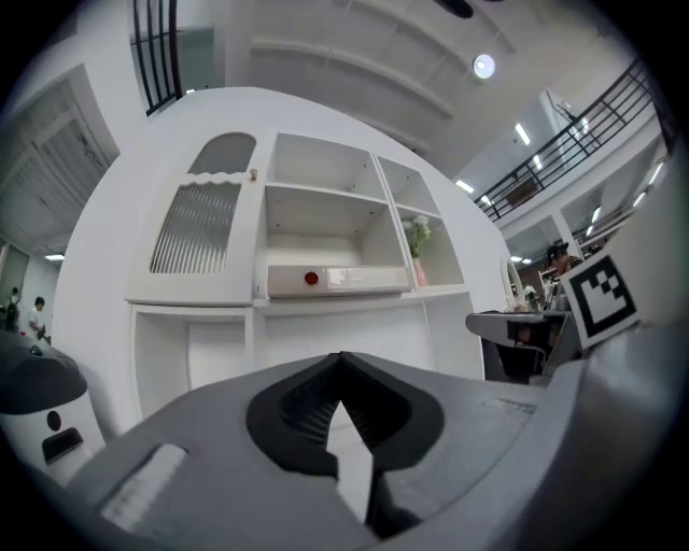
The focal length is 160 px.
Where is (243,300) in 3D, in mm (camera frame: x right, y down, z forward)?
(-189, 50, 276)

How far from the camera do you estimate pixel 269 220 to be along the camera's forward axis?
52.8 centimetres

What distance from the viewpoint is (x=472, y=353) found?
1.647 feet

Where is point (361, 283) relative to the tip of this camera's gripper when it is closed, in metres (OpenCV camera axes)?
(0.028, -0.034, 0.232)

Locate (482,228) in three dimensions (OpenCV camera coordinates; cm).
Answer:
(154.6, -51.3, 145.6)

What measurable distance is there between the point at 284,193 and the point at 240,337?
0.480 m

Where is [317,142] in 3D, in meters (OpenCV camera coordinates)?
(-0.113, -0.548, 0.560)

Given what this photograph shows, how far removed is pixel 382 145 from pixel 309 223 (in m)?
1.279

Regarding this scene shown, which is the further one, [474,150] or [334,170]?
[474,150]

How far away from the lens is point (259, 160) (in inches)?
15.73

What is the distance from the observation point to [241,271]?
29.1 cm

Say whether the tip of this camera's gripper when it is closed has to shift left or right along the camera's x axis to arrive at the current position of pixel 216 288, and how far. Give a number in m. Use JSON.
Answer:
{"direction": "left", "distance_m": 0.251}

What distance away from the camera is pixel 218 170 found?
348mm

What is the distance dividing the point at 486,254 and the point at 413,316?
3.960 ft

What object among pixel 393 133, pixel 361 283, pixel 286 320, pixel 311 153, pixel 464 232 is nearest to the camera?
pixel 361 283

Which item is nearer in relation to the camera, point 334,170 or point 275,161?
point 275,161

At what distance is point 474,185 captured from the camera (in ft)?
15.121

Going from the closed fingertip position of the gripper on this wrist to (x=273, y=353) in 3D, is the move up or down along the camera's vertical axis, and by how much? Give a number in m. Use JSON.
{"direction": "down", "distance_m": 0.207}

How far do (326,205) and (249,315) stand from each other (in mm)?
398

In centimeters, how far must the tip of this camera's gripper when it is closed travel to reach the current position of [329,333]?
49.3

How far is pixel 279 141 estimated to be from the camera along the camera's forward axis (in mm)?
522

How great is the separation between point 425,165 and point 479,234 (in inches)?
36.39

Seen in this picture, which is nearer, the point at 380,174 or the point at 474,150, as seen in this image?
the point at 380,174

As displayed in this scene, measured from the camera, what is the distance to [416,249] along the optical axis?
598mm

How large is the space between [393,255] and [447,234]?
0.314 meters

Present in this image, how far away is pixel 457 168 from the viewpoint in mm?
3992

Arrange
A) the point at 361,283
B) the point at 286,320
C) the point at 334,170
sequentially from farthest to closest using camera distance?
the point at 334,170 → the point at 286,320 → the point at 361,283
